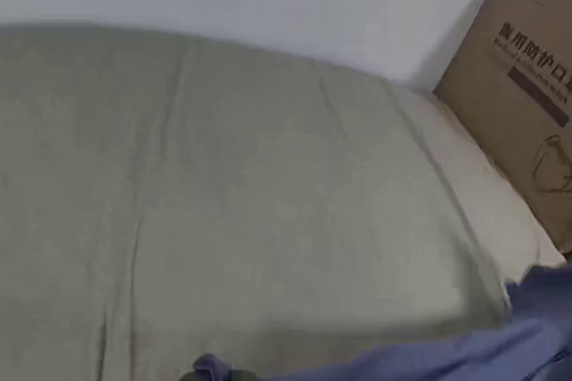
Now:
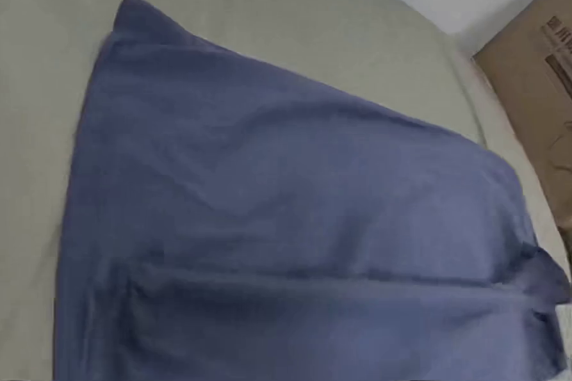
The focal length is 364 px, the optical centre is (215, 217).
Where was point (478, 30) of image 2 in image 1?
[432, 63]
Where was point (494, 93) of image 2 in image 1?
[463, 128]
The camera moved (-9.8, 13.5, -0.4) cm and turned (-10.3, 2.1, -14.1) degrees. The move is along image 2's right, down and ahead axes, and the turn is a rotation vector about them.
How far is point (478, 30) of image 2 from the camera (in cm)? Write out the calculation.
Same point in image 1: (432, 63)
Lens distortion: too large to triangulate
Depth by eye: about 80.8 cm
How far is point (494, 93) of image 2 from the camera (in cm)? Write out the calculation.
Same point in image 1: (463, 128)
Lens distortion: too large to triangulate
Depth by eye: about 78.8 cm
